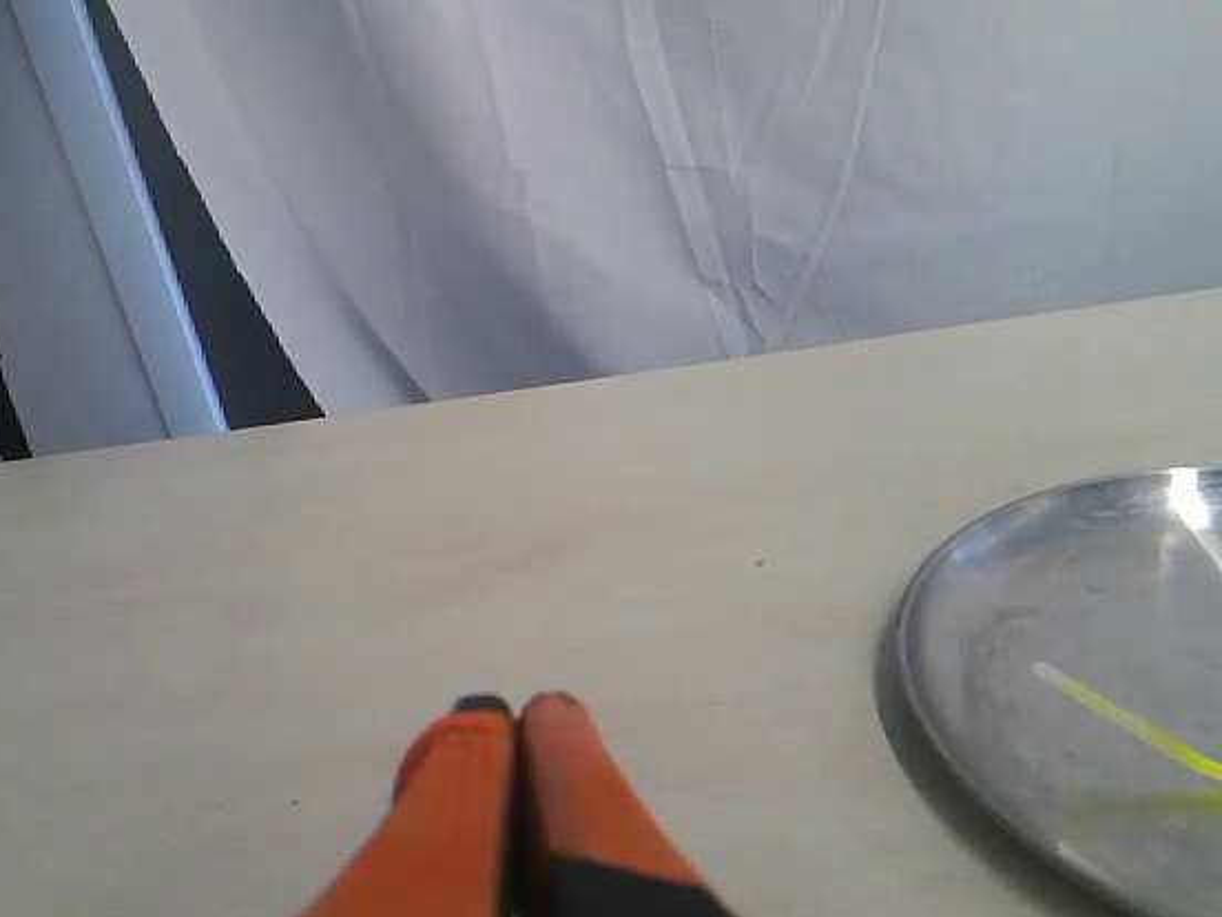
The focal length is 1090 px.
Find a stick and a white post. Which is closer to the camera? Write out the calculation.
Stick: pixel (1123, 723), depth ≈ 36.0 cm
White post: pixel (118, 246), depth ≈ 91.6 cm
Comparison: 36.0 < 91.6
Closer to the camera: stick
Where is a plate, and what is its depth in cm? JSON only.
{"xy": [957, 709], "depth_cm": 37.0}
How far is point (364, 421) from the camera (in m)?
0.681
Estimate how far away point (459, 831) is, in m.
0.086
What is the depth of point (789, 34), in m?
0.735
